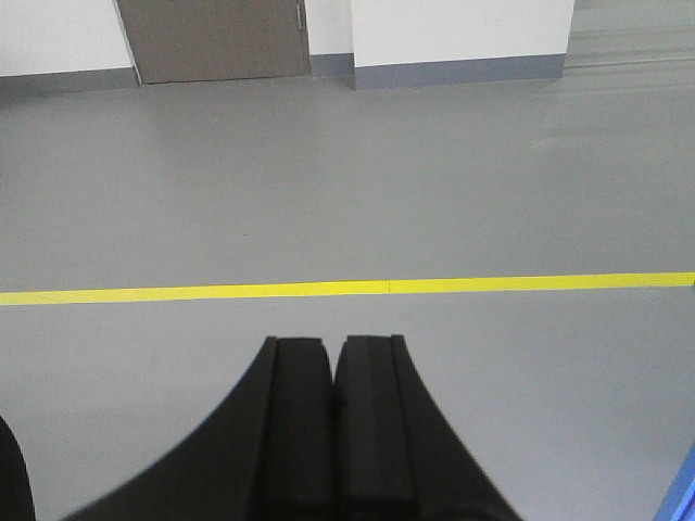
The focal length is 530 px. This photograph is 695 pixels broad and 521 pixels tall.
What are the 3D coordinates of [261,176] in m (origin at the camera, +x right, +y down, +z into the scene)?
(-0.274, -0.224, 1.985)

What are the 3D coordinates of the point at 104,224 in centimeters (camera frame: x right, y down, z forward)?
(-77.3, -4.3, 181.1)

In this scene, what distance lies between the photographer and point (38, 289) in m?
1.56

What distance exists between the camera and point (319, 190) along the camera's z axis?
1.86 meters

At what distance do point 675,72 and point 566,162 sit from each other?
1010 millimetres

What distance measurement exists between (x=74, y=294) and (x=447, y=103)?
1.66 meters

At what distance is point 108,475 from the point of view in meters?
1.06

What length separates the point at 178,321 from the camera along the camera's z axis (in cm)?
139.2

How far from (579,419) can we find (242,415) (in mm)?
1128

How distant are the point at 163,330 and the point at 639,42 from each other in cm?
257.0

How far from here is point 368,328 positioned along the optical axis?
128.5 cm

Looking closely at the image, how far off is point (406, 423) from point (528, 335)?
1.24m

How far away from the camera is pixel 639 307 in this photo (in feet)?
4.20

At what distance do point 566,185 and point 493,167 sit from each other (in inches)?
9.71

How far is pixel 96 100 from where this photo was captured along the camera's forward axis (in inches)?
110.69

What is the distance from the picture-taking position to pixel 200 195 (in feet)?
6.28

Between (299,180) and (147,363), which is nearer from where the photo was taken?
(147,363)

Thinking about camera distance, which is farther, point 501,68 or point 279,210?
point 501,68

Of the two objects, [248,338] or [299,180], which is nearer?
[248,338]

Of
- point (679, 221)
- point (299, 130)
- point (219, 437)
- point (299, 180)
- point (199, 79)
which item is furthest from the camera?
point (199, 79)

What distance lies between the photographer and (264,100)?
2.58m

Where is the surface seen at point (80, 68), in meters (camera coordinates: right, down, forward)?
(-1.364, -0.902, 2.905)

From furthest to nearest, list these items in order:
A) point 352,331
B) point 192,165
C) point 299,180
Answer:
point 192,165, point 299,180, point 352,331
